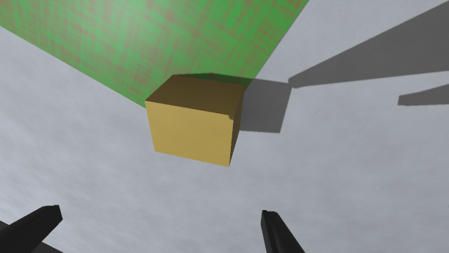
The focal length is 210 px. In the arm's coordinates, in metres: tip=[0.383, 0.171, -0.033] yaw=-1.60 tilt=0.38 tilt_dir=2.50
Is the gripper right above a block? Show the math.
Block: pixel (196, 119)
Going straight down, the gripper lands at: (207, 124)
Error right in the image: about -0.007 m
Error up in the image: about 0.003 m
Image right, in the arm's axes = (cos(yaw), sin(yaw)) = (cos(-1.60), sin(-1.60)) = (-0.029, -1.000)
Image up, in the arm's axes = (-sin(yaw), cos(yaw)) = (1.000, -0.029)
Move = error right * image right + error up * image up = -0.007 * (-0.029, -1.000) + 0.003 * (1.000, -0.029) = (0.003, 0.007) m
Goal = tip + move = (0.383, 0.171) + (0.003, 0.007) = (0.386, 0.178) m
Distance to move = sqrt(0.003^2 + 0.007^2) = 0.008 m
Lined up (within 0.02 m)? 0.008 < 0.02, so yes
